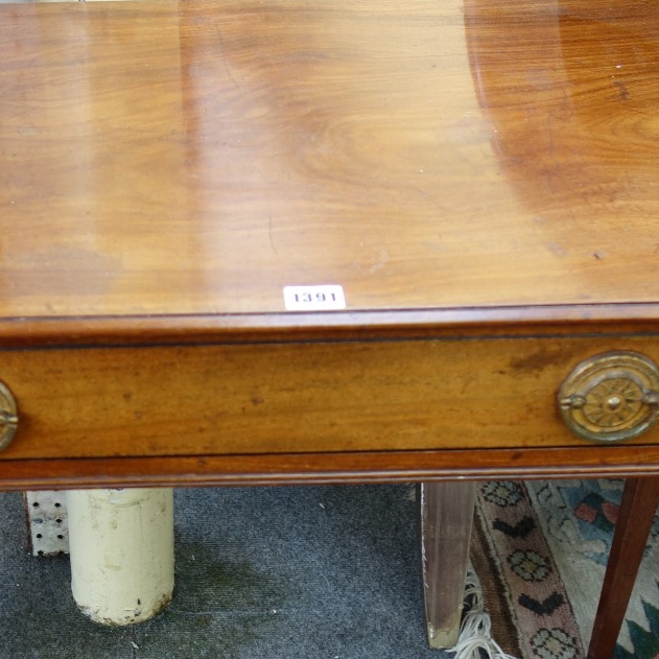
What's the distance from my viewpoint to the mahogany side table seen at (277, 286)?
105.4 cm
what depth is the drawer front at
107.8 cm
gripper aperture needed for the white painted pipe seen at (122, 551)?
9.1 cm
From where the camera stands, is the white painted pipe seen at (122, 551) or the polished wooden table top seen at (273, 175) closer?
the polished wooden table top
